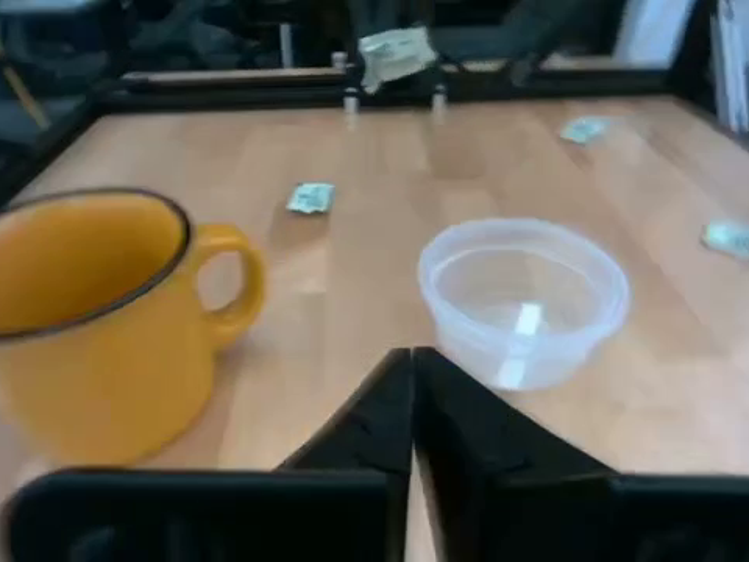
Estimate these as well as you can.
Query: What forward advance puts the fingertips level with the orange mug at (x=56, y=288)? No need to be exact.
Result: approximately 15cm
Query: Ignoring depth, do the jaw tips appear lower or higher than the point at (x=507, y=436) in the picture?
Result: higher
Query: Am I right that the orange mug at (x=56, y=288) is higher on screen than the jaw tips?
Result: yes
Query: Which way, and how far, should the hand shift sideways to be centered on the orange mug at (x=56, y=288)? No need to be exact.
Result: 17cm left
